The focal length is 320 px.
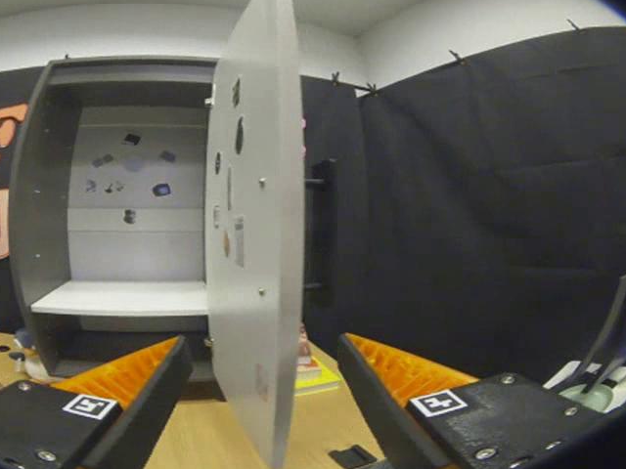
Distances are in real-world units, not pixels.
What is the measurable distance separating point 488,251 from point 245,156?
0.891 metres

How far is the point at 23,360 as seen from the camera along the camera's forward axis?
0.424 m

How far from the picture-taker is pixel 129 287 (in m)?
0.688

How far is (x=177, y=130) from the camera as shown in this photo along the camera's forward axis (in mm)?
820

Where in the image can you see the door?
[259,224]

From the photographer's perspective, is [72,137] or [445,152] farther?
[445,152]

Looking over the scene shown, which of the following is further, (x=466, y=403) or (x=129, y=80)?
(x=129, y=80)

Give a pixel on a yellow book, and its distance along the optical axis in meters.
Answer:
(319, 370), 0.623 meters

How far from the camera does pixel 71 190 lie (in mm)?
669

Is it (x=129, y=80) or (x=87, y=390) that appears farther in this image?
(x=129, y=80)

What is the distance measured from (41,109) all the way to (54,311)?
478 millimetres

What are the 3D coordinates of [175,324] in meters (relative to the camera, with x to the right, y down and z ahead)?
(-0.422, 0.332, 0.874)

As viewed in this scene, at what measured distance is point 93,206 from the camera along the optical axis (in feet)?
2.314

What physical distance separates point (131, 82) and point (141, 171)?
33.1cm

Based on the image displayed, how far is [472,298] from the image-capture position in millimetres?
922

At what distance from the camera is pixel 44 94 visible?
393mm

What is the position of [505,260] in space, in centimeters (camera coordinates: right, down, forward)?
(60.6, 9.5, 83.7)

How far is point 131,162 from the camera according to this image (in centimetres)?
76.0

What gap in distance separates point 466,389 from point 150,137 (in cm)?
95.7
